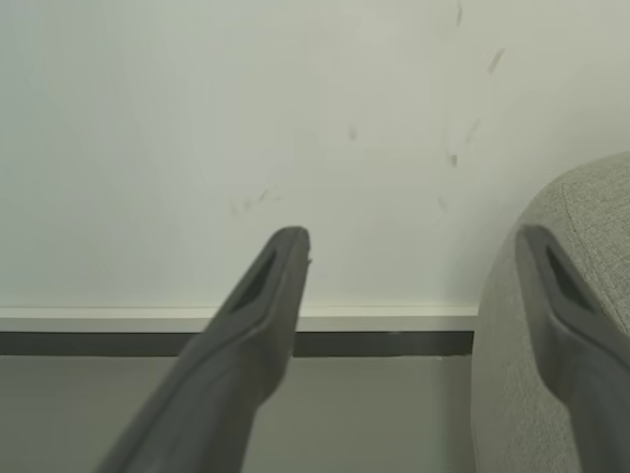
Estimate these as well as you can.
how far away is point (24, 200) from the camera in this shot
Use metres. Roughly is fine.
0.54 metres.
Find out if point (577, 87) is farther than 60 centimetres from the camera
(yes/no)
No.
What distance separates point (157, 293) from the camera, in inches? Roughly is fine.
23 inches.
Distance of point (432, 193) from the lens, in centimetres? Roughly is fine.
46 centimetres.
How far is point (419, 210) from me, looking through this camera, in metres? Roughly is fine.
0.47 metres.
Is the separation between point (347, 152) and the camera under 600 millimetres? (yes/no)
Yes.
